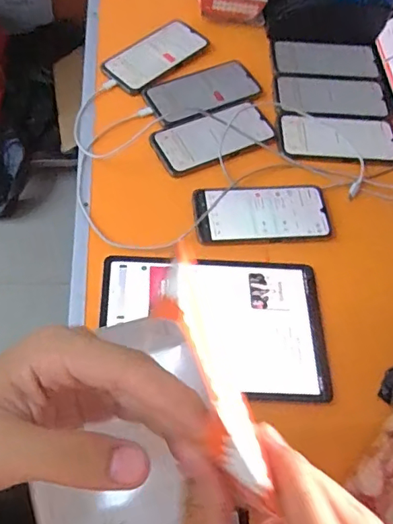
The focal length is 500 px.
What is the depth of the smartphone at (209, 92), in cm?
73.9
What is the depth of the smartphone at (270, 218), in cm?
63.7
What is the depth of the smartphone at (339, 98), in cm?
75.2
